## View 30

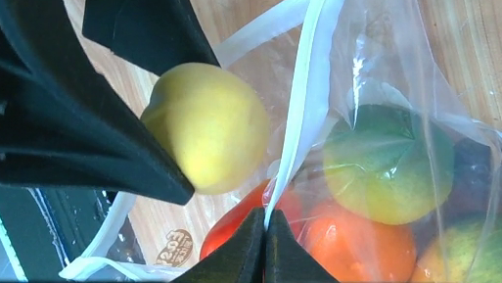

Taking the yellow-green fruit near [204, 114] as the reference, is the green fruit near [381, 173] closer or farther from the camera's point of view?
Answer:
Farther.
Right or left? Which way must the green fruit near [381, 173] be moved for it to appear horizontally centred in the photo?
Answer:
Left.
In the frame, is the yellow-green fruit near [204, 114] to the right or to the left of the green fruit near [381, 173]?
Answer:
Left.
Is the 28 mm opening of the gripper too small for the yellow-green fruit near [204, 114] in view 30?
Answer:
Yep.
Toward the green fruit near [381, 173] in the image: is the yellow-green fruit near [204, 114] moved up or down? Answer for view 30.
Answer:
Down.
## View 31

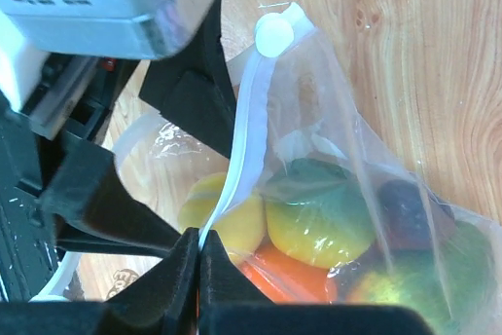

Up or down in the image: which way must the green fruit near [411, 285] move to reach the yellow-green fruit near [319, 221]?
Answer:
Up.
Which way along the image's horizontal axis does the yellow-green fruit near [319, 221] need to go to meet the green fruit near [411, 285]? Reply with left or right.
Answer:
Right.
